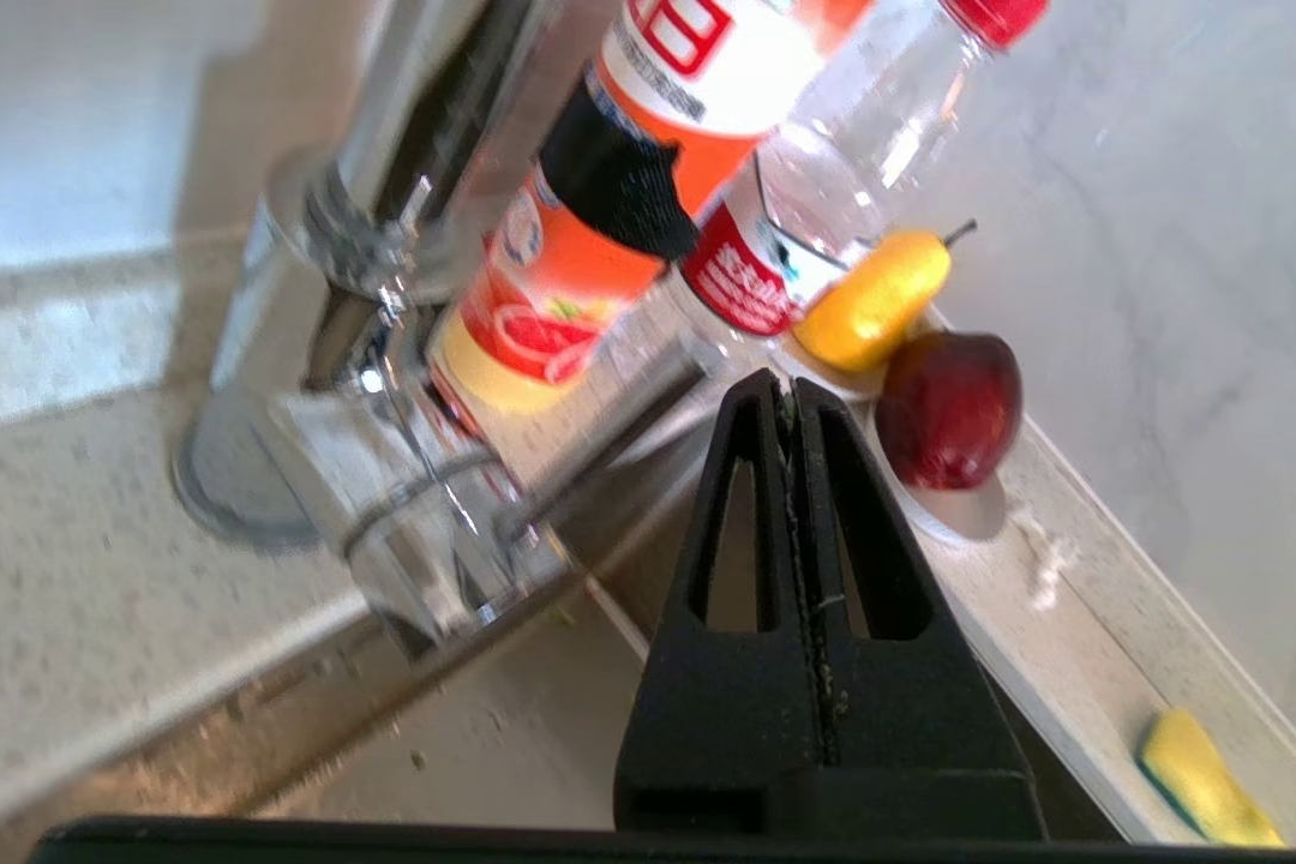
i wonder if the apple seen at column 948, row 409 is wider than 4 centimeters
yes
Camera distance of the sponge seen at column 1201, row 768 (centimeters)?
39.9
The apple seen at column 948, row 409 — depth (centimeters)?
39.0
